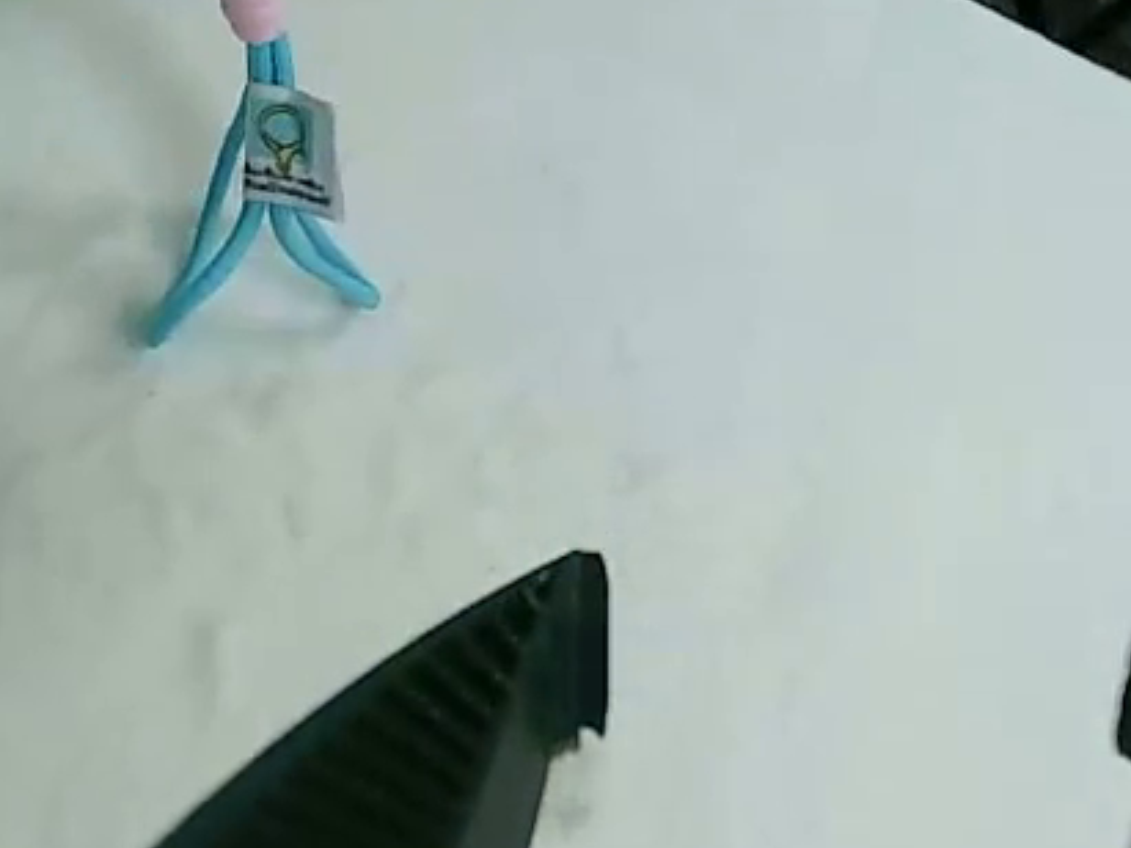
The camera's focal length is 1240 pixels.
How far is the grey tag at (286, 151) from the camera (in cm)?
29.6
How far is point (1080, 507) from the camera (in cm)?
42.7
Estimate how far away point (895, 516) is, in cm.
39.5
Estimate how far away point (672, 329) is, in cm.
39.5
